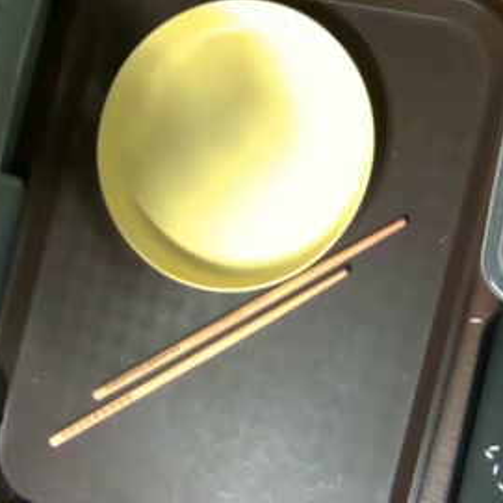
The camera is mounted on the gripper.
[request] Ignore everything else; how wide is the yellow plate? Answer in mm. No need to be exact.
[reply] 187
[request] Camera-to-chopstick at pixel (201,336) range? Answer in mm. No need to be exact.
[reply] 396
